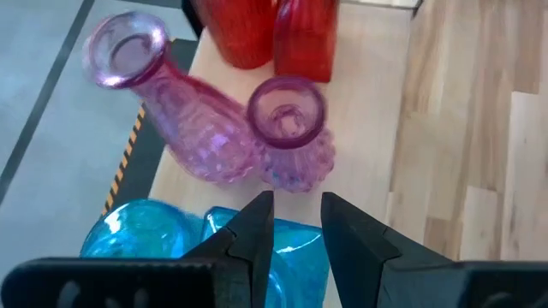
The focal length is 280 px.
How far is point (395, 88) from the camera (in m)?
0.241
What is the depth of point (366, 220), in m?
0.080
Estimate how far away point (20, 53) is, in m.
1.568
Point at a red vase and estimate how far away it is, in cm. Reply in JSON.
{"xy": [305, 26], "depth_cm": 19.3}
